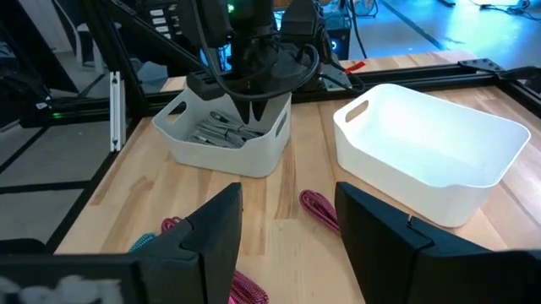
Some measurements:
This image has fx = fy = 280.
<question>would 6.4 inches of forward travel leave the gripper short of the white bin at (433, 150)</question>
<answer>Yes.</answer>
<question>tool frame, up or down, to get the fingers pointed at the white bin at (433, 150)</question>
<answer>Down.</answer>
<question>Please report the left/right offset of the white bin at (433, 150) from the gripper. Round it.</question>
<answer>9 inches right.</answer>
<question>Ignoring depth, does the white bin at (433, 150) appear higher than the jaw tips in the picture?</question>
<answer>Yes.</answer>
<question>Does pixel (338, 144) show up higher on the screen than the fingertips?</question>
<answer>Yes.</answer>
